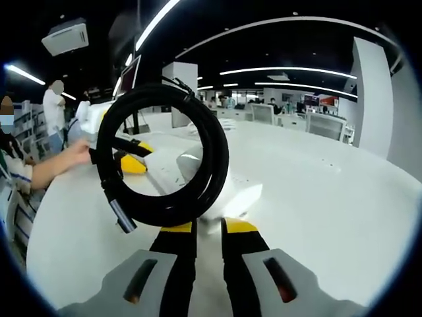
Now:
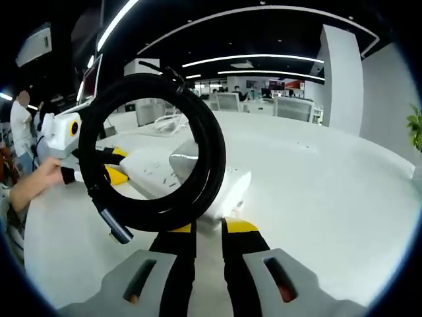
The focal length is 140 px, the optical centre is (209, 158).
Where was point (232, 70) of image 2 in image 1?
[268, 81]
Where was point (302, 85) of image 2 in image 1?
[337, 102]
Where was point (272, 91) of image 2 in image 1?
[307, 106]
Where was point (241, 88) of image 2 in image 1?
[277, 101]
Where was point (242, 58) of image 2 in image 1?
[278, 70]
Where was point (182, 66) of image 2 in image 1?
[220, 73]
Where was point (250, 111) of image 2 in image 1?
[284, 125]
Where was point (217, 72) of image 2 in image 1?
[254, 83]
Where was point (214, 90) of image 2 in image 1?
[251, 100]
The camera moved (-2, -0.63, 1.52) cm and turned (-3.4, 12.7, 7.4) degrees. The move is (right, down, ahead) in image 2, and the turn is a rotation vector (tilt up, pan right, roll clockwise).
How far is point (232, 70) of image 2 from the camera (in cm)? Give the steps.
Match in image 1: (268, 81)
Lens distortion: too large to triangulate
Depth ~ 449.8 cm
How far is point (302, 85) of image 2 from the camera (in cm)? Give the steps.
Match in image 1: (337, 102)
Lens distortion: too large to triangulate
Depth ~ 389.5 cm
